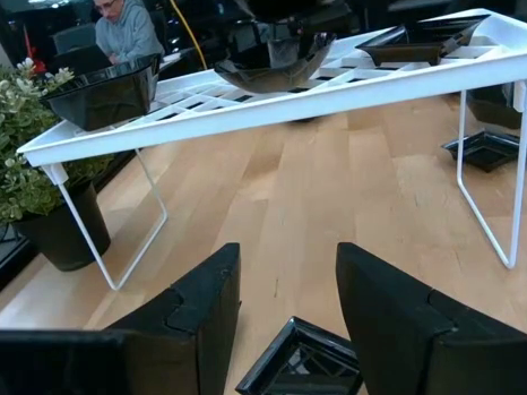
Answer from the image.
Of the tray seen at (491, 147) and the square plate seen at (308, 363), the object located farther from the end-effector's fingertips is the tray.
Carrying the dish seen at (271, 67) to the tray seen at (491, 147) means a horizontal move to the right in the frame.
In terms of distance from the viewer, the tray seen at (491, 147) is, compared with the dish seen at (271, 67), farther.
